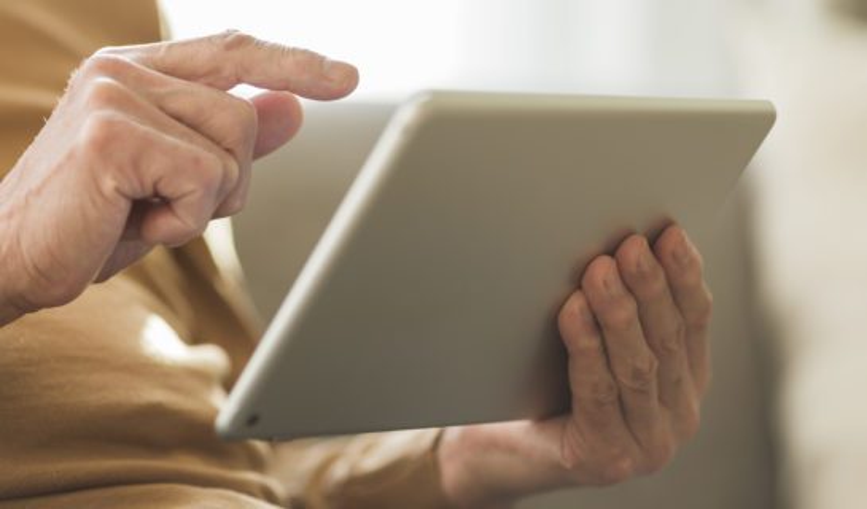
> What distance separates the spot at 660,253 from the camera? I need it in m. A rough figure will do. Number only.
0.84
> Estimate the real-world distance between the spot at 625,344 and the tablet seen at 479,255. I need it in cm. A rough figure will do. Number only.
13
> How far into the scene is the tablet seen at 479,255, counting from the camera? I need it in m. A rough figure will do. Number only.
0.76
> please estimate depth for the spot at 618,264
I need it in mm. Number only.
827
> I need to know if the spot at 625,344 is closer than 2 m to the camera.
yep
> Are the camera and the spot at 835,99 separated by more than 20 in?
yep
